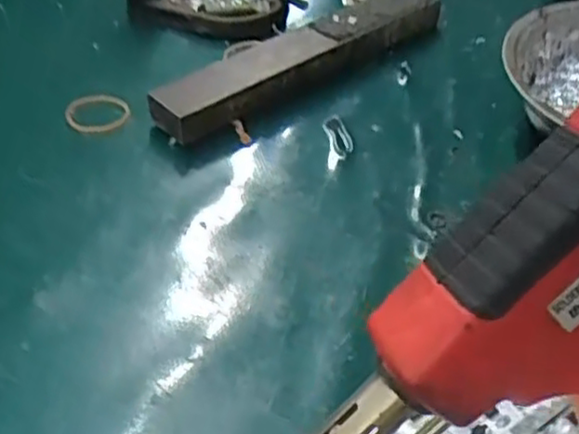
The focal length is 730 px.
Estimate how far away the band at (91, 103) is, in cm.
37.6
